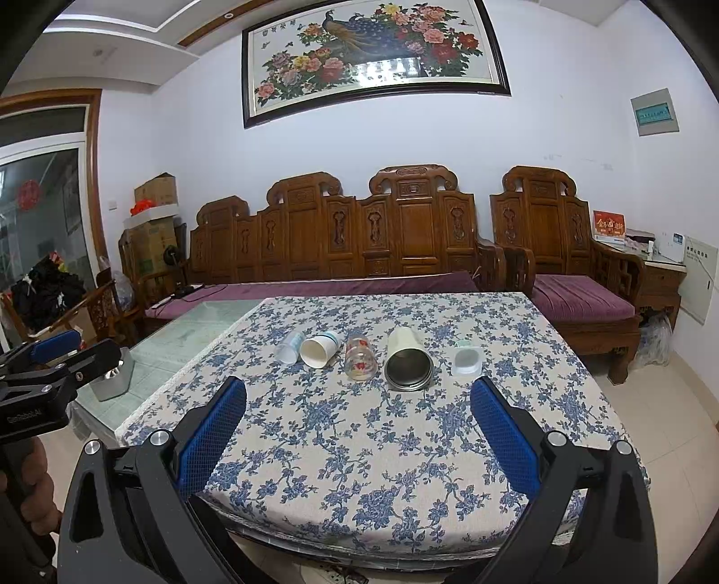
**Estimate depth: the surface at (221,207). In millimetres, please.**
1845 millimetres

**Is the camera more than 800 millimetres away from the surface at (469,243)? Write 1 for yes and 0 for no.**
1

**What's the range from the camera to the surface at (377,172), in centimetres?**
154.2 centimetres

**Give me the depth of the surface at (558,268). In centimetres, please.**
133.6 centimetres

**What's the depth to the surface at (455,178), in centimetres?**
142.7 centimetres

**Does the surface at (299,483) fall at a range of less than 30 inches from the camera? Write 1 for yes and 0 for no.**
1

